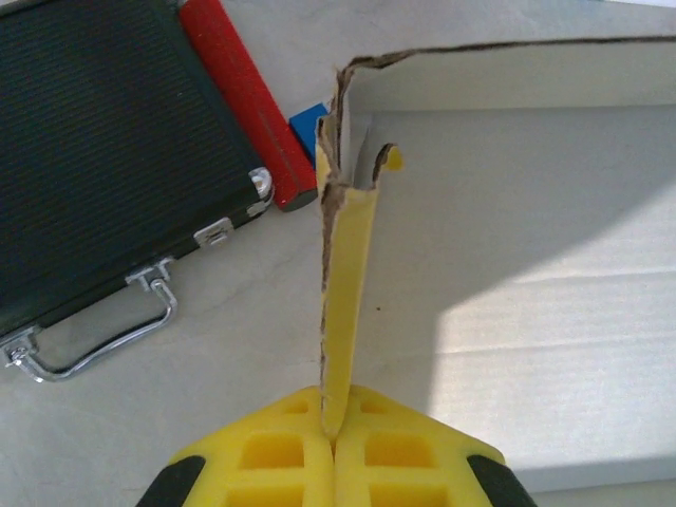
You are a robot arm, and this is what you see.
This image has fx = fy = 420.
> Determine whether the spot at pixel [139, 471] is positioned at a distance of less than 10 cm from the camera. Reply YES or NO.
NO.
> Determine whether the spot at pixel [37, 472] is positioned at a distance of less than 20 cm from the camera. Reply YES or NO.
NO.
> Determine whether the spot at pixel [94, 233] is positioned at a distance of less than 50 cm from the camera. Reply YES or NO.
YES.
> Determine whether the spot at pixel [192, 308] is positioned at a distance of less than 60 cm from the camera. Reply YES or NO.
YES.
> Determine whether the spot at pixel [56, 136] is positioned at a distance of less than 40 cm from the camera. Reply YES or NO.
YES.
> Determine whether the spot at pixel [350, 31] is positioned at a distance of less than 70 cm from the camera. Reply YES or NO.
YES.
